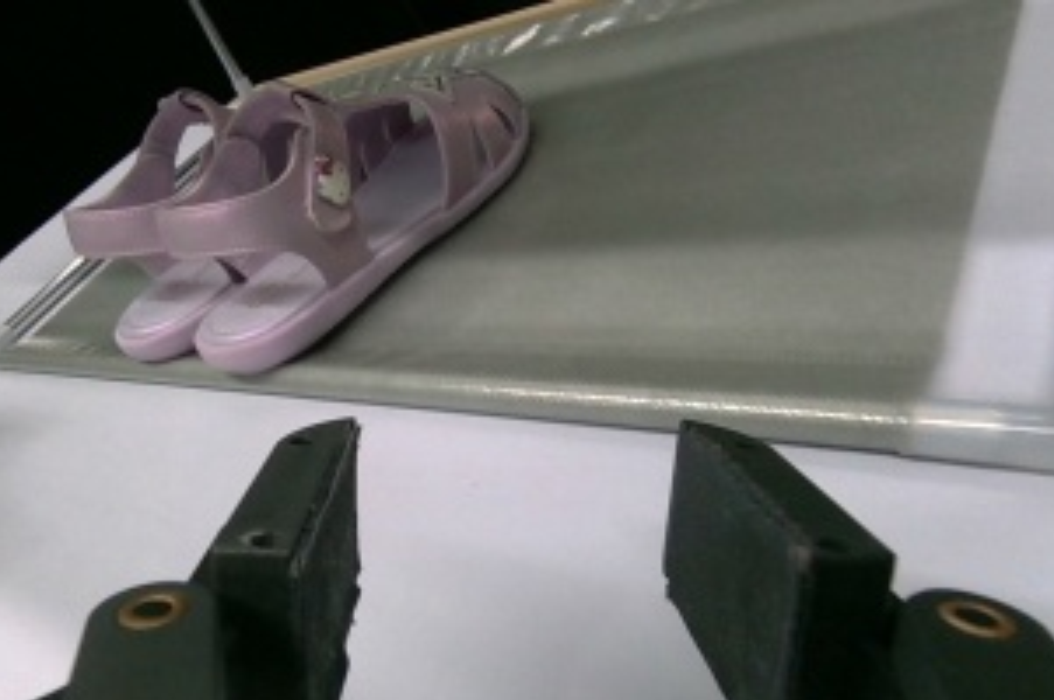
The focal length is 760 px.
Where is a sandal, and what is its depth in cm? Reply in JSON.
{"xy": [397, 166], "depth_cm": 31.9}
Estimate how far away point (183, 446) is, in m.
0.271
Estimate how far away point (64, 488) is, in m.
0.290
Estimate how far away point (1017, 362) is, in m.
0.149
